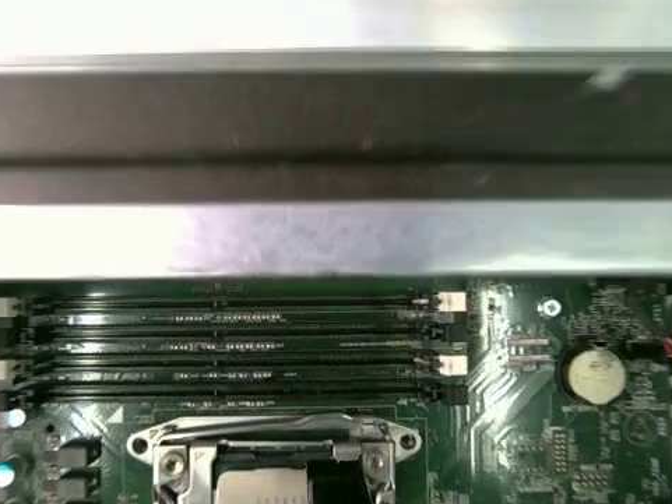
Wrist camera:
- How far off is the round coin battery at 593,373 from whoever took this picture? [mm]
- Approximately 197 millimetres.
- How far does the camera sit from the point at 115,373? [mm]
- Approximately 188 millimetres.
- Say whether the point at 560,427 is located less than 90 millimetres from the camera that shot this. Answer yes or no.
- No.
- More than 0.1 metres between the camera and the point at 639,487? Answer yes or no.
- Yes.
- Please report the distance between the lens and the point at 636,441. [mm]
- Approximately 203 millimetres.
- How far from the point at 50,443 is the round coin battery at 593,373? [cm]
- Approximately 19.1 centimetres.
